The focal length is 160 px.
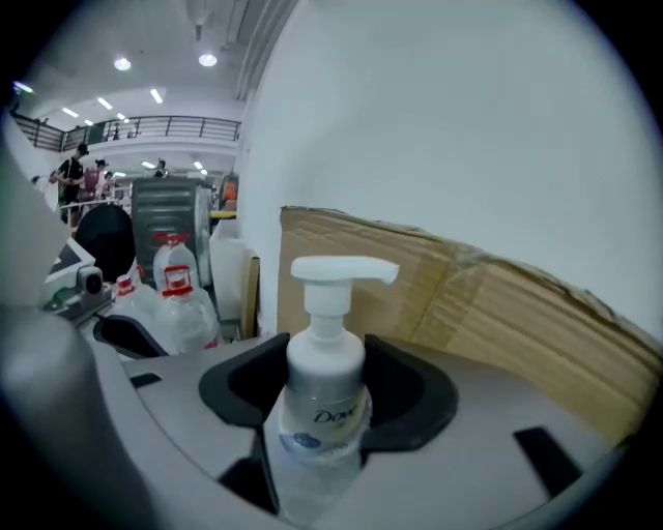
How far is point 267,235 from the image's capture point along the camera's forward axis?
516 millimetres

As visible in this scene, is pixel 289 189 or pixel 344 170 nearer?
pixel 344 170

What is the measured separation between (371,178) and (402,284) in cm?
11.2

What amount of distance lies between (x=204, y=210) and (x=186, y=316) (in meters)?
0.975

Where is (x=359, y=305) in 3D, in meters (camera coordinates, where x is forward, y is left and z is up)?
(0.140, -0.028, -0.041)

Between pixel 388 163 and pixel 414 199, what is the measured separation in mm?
49

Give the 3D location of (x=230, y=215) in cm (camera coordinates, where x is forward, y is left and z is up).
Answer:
(171.4, 122.3, 57.0)

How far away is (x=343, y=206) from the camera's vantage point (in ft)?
0.624

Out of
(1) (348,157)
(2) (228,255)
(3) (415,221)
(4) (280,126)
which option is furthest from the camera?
(2) (228,255)

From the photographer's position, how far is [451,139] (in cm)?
8.2

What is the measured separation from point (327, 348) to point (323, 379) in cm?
1.6

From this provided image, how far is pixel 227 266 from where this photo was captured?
30.90 inches

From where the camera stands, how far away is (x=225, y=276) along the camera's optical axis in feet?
2.605

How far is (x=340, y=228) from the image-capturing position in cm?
16.1

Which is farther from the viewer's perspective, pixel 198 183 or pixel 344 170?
pixel 198 183

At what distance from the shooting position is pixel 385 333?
0.382 ft

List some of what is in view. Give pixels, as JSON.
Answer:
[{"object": "pump bottle", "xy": [320, 414]}]

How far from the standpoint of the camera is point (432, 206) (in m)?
0.102
